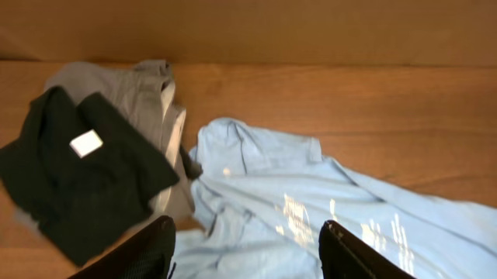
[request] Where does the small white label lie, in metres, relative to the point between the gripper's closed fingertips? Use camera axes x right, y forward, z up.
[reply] (-0.241, 0.278, 0.029)
